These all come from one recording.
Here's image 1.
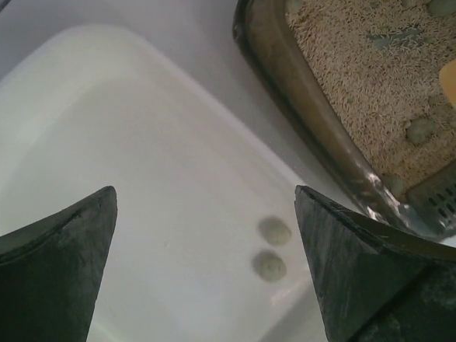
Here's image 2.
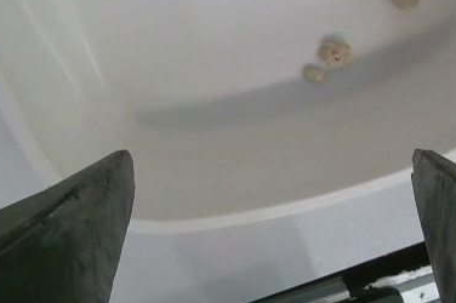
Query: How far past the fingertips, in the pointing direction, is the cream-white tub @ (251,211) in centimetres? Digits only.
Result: 4.4
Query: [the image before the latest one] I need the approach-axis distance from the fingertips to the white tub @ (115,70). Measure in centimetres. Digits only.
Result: 22.8
